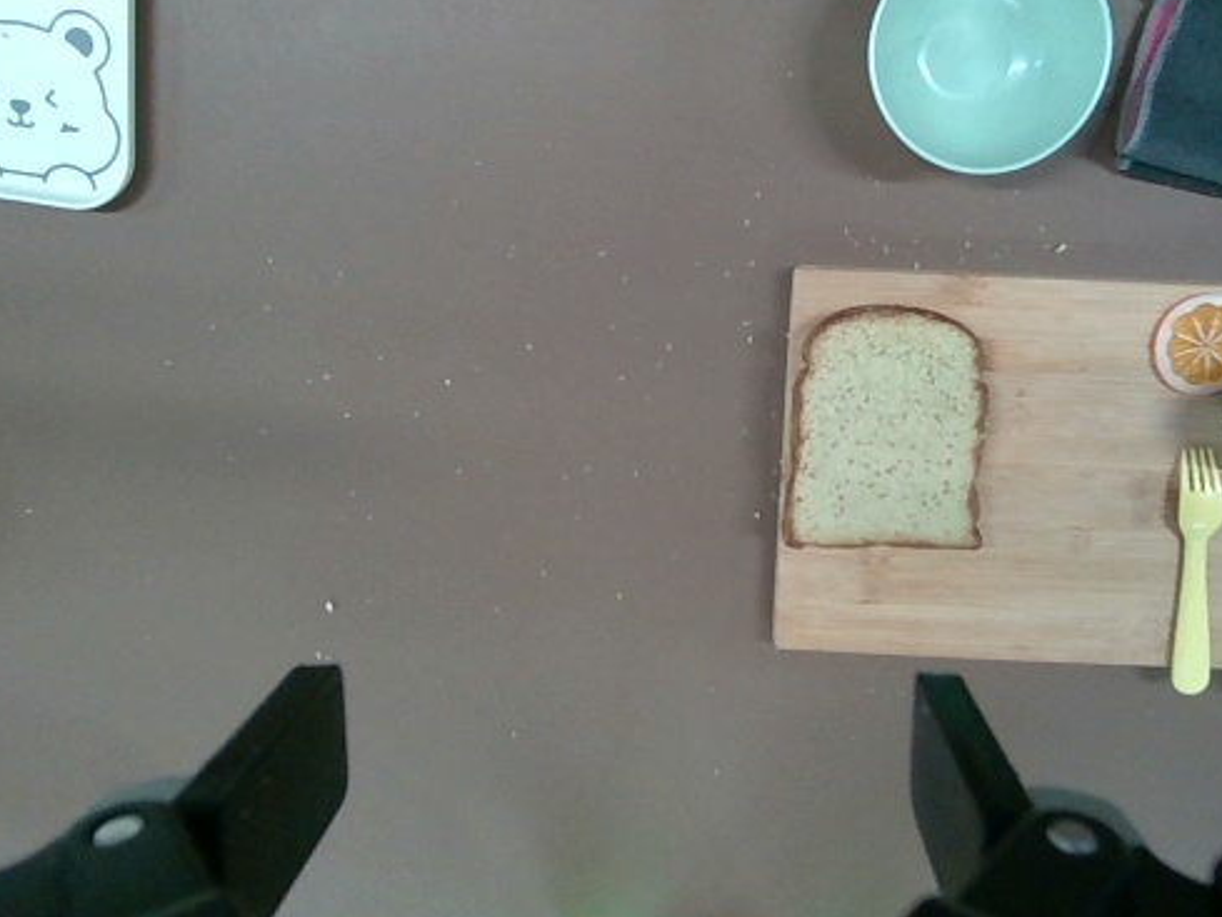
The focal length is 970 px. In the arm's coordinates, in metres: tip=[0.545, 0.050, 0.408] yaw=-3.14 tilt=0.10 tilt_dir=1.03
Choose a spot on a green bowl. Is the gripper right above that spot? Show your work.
Green bowl: pixel (990, 26)
Going straight down, the gripper lands at: (712, 304)
Error right in the image ≈ 0.148 m
Error up in the image ≈ 0.152 m
Image right, in the arm's axes = (cos(yaw), sin(yaw)) = (cos(-3.14), sin(-3.14)) = (-1.000, -0.002)
Image up, in the arm's axes = (-sin(yaw), cos(yaw)) = (0.002, -1.000)
Move = error right × image right + error up × image up = 0.148 × (-1.000, -0.002) + 0.152 × (0.002, -1.000) = (-0.148, -0.152) m
New position = tip + move = (0.545, 0.050) + (-0.148, -0.152) = (0.397, -0.102) m
Length of the move = √((-0.148)² + (-0.152)²) = 0.212 m
Lined up (within 0.02 m)? 0.212 ≥ 0.02, so no
